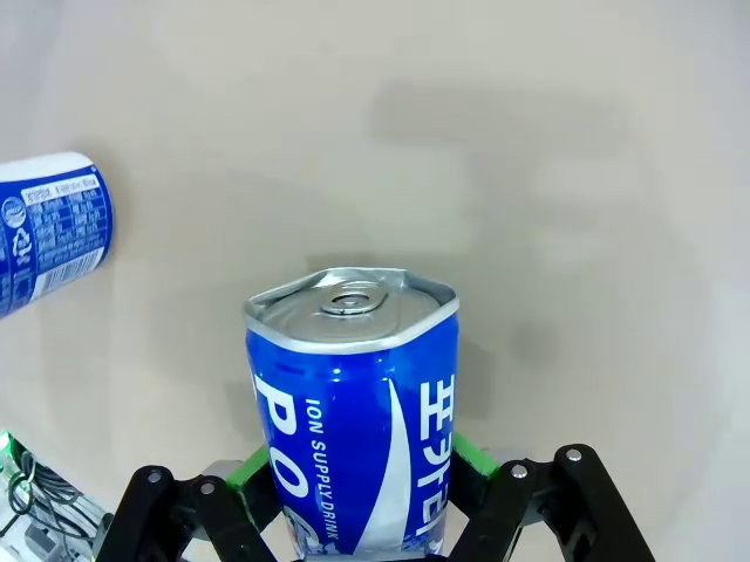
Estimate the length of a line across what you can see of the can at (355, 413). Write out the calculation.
True span ≈ 4.4 cm
Edge pixels: (259, 413), (452, 413)
Apparent span = 452 - 259 = 193 px
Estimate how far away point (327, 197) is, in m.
0.131
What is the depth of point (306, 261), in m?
0.139
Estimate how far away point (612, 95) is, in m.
0.107
